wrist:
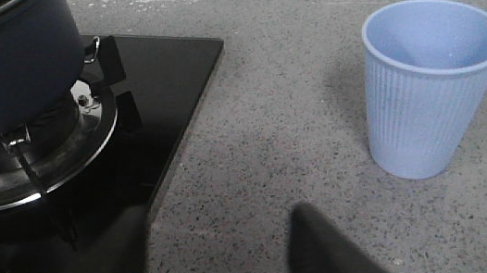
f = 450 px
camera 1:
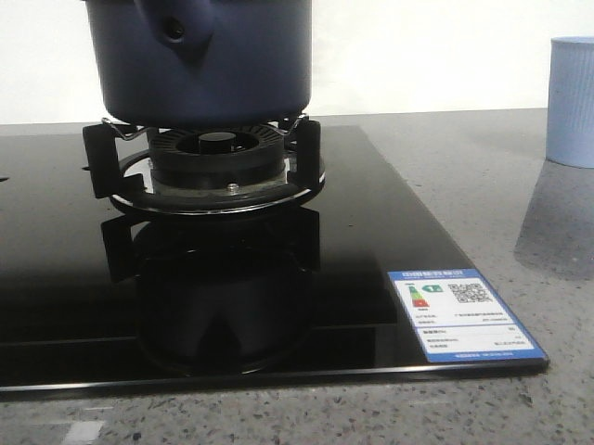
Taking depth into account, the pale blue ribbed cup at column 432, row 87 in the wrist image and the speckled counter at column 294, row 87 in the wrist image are 17.7 cm apart.
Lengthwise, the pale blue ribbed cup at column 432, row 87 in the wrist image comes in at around 11.9 cm.
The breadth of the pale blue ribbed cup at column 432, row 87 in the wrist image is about 7.5 cm.
